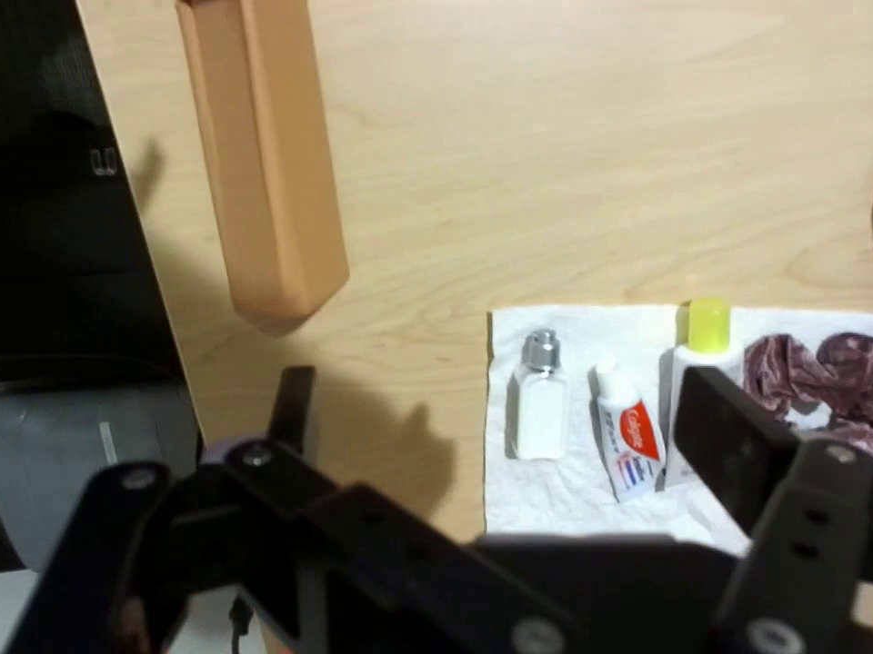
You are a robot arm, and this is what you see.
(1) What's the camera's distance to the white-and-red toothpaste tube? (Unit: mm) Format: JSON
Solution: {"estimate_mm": 408}
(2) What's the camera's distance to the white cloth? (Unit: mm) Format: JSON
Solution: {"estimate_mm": 441}
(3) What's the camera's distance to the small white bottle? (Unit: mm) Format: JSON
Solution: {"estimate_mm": 418}
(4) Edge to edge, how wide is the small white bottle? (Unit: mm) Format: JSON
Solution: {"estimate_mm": 31}
